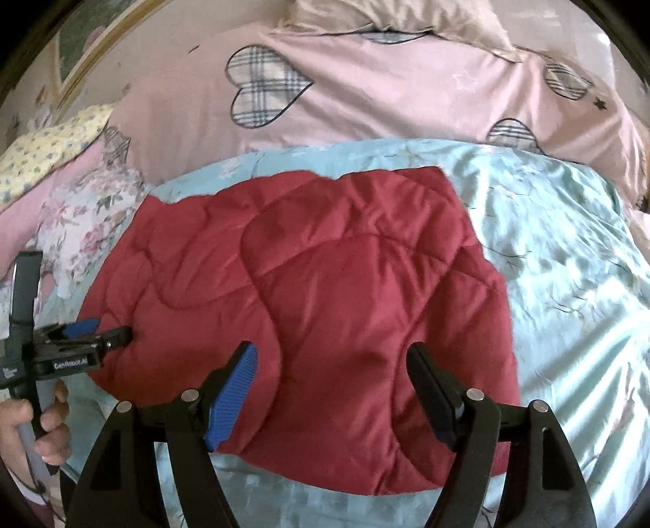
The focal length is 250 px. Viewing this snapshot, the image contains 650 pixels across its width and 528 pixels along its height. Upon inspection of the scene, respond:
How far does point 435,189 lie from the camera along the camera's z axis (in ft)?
0.73

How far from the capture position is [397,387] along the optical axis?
120 millimetres

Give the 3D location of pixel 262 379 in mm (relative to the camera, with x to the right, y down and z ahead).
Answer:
(-37, 56, 126)

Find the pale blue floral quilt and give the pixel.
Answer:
(568, 263)

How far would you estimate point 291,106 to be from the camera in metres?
0.44

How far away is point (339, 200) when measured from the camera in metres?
0.20

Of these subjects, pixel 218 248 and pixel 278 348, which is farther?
pixel 218 248

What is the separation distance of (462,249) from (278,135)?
48.7cm

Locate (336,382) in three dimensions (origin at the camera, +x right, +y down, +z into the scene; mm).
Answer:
(4, 53, 120)

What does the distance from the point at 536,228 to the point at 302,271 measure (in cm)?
34.4

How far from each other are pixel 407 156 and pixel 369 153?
7.6 cm

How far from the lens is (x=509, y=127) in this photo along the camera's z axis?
384 millimetres

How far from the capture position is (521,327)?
18.2 cm

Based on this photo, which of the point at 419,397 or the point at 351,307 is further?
the point at 351,307

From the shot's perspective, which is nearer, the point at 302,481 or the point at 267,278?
the point at 302,481

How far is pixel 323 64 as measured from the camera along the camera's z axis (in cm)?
36.9

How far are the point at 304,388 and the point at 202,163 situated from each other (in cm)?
63.5

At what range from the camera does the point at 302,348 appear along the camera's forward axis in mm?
132

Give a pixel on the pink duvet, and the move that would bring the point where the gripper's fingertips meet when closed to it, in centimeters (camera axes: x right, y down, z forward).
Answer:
(365, 93), offset (7.1, -40.7, 27.1)
